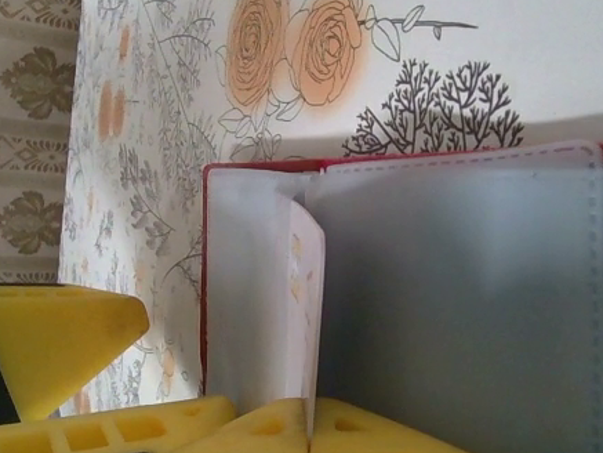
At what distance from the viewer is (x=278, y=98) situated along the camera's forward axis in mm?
145

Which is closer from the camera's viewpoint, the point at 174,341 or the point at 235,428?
the point at 235,428

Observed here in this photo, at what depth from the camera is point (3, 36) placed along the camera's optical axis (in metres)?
0.49

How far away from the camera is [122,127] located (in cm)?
30.1

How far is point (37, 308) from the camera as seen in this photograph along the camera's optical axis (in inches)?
7.89

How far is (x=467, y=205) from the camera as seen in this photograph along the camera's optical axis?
0.281ft

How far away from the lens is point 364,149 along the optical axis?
112 millimetres

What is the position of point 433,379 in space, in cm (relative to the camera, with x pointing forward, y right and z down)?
(9.1, 2.2, 2.6)

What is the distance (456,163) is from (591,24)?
27 mm

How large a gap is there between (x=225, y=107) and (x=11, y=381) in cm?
12.9

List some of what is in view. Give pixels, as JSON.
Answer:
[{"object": "thin pale inner leaf", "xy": [307, 304]}]

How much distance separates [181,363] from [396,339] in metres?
0.13

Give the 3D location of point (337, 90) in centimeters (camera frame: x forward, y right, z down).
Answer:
(12.1, 0.8, -3.1)

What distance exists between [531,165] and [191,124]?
151 millimetres

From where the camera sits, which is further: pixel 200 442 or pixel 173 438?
pixel 173 438

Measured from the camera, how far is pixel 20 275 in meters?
0.56

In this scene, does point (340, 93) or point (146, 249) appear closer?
point (340, 93)

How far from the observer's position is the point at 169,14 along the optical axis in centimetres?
23.3
